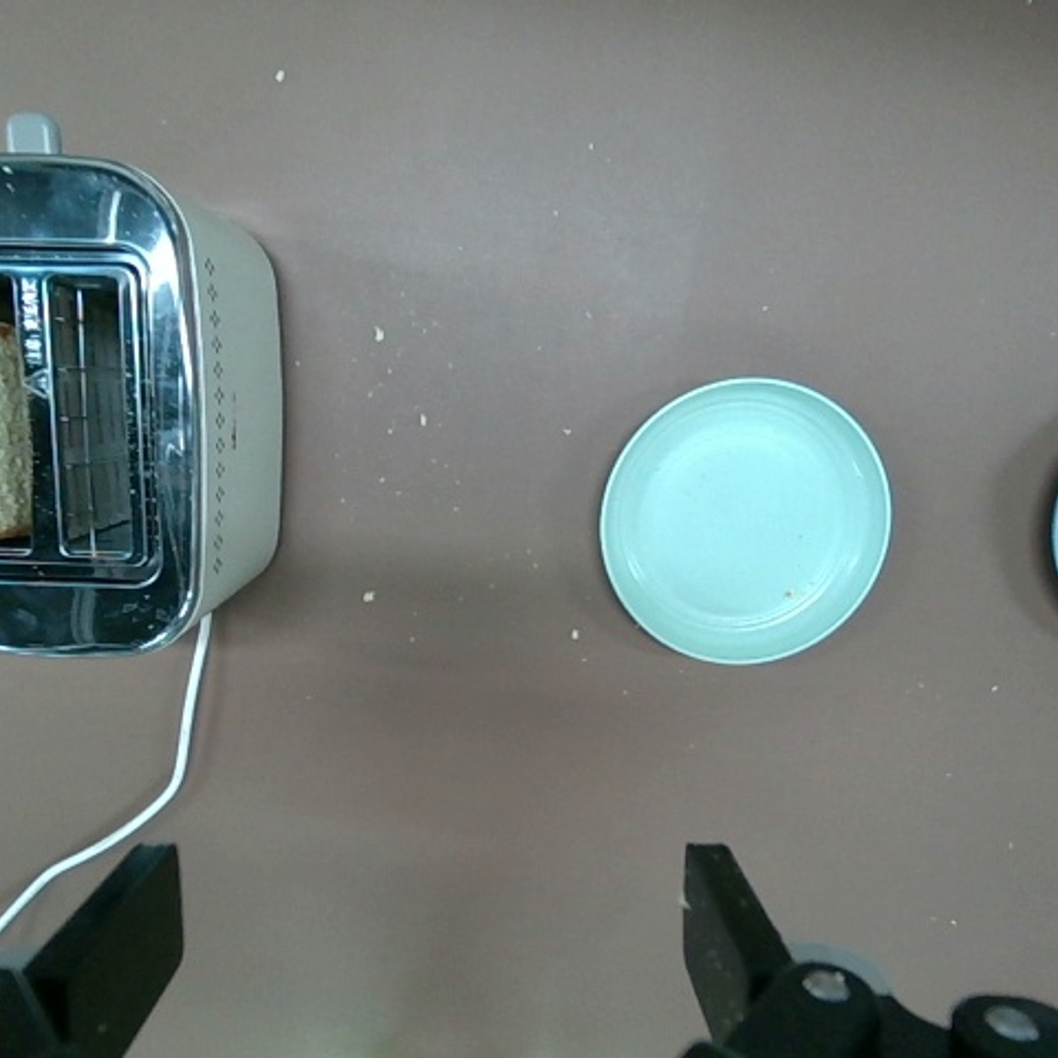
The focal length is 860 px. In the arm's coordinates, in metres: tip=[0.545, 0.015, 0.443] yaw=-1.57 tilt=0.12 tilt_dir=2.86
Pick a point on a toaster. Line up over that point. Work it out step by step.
Toaster: at (137, 298)
Spot straight below the gripper: (496, 497)
Error right in the image ≈ -0.164 m
Error up in the image ≈ 0.127 m
Image right, in the arm's axes = (cos(yaw), sin(yaw)) = (cos(-1.57), sin(-1.57)) = (0.001, -1.000)
Image up, in the arm's axes = (-sin(yaw), cos(yaw)) = (1.000, 0.001)
Move = error right × image right + error up × image up = -0.164 × (0.001, -1.000) + 0.127 × (1.000, 0.001) = (0.127, 0.164) m
Goal = tip + move = (0.545, 0.015) + (0.127, 0.164) = (0.672, 0.179) m
Length of the move = √(0.127² + 0.164²) = 0.207 m
Lined up before the move (within 0.02 m)? 0.207 ≥ 0.02, so no
